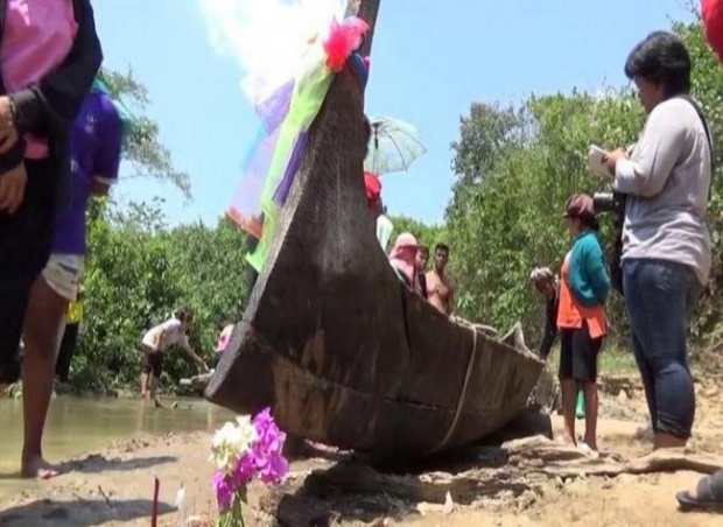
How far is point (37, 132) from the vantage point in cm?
280

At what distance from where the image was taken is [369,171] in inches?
251

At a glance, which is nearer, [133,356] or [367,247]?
[367,247]

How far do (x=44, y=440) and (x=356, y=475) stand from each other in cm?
485

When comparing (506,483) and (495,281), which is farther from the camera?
(495,281)

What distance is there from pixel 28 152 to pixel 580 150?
2097 cm

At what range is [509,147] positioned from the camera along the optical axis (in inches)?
1425

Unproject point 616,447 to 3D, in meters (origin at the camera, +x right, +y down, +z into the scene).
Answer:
(1.64, 1.18, 7.06)

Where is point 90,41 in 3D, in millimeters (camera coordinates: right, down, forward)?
(-744, -610, 3006)

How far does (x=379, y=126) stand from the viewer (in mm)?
6855

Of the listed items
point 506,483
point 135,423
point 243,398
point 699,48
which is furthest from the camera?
point 699,48

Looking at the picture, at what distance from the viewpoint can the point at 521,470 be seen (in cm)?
431

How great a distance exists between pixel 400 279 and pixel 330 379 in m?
0.54

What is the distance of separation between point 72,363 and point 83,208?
15440 mm

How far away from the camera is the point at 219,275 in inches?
1372

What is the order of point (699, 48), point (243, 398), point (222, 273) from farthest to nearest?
point (222, 273), point (699, 48), point (243, 398)

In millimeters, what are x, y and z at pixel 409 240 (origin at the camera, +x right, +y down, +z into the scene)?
(356, -167, 8047)

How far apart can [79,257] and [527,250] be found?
824 inches

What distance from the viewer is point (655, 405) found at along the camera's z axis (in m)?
4.00

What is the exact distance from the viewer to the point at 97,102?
189 inches

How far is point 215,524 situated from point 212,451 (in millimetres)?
496

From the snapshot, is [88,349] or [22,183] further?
[88,349]

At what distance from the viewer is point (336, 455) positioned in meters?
4.95
